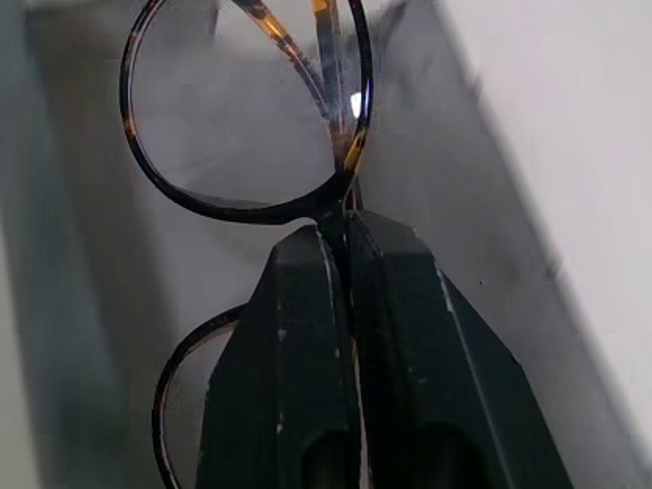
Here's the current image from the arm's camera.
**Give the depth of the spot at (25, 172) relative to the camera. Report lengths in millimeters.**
Maybe 134 millimeters.

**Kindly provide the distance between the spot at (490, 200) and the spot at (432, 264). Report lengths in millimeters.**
112 millimeters

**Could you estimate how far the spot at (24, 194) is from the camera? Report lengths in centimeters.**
It's 13.3 centimeters away.

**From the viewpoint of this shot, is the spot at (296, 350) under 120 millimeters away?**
Yes.

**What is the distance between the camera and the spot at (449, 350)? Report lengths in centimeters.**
Close to 6.6 centimeters.

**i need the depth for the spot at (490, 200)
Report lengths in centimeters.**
Approximately 18.2 centimeters.

